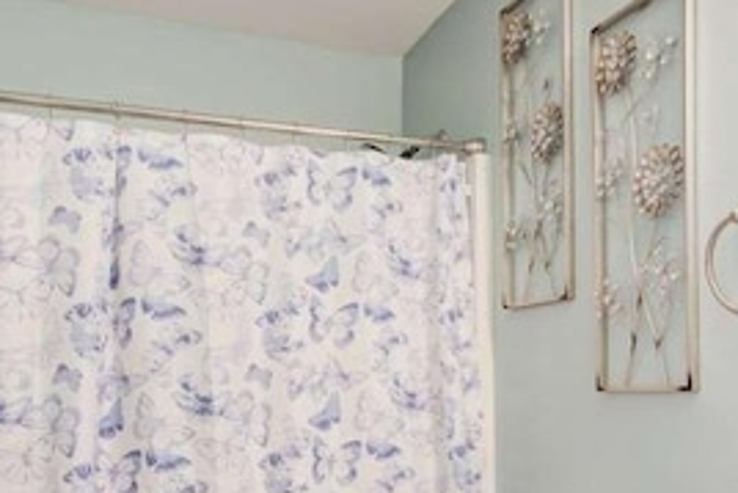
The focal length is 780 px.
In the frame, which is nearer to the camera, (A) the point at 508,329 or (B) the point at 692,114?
(B) the point at 692,114

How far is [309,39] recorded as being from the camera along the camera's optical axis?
2846 mm

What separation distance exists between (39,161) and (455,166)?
3.45ft

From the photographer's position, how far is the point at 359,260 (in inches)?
84.7

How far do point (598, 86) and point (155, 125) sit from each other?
59.0 inches

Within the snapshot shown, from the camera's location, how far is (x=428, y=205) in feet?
7.32

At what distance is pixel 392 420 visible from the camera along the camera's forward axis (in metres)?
2.10

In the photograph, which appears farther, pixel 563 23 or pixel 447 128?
pixel 447 128

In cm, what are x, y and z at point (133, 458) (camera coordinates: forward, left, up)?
(187, 55, -51)

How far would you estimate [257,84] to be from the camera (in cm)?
279

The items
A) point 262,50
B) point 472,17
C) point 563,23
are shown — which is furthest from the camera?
point 262,50

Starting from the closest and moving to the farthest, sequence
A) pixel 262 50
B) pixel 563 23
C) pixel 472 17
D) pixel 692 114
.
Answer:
pixel 692 114 → pixel 563 23 → pixel 472 17 → pixel 262 50

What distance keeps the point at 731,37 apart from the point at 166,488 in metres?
1.54

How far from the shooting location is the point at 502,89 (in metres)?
2.14

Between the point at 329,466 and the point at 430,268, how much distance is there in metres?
0.62

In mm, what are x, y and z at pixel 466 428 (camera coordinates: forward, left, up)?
(2100, -278, -510)

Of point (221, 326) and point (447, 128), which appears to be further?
point (447, 128)

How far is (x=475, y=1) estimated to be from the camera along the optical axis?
237cm

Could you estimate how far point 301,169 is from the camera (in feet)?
6.98

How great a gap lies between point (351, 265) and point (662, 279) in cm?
92

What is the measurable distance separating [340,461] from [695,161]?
119 cm

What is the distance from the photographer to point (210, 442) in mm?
1902

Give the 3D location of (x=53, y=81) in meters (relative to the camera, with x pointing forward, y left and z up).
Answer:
(2.59, 0.93, 0.47)
